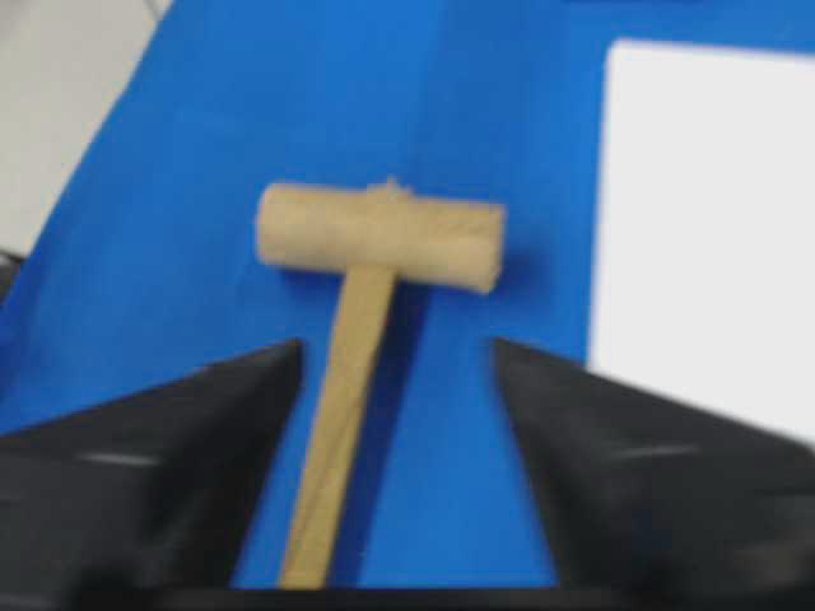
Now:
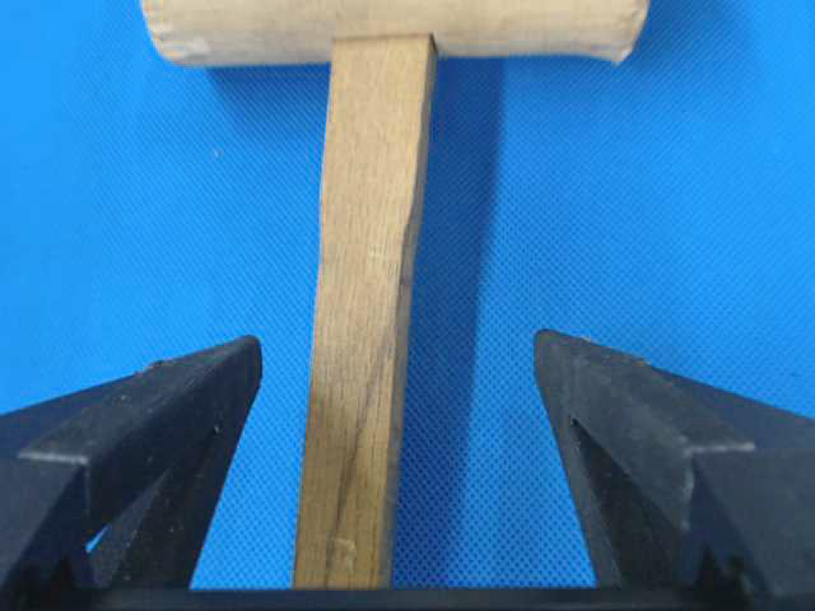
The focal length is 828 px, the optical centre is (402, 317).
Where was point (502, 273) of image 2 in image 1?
[443, 381]
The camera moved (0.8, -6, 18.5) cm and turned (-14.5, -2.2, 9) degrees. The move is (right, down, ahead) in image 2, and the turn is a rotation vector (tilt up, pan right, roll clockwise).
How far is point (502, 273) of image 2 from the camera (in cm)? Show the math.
Same point in image 1: (443, 381)
Lens distortion: small
Without the rotation = (443, 381) rotated by (14.5, 2.2, -9) degrees = (469, 161)
Parallax in y = 161 - 273 = -112 px
Pixels from centre = 161 - 317 = -156 px
Depth = (focal length × move down - pixels from centre × move ahead) / parallax = (828 × (-6) - (-156) × 18.5) / (-112) = (-4968 - (-2886)) / (-112) = -2082 / (-112) = 18.6 cm
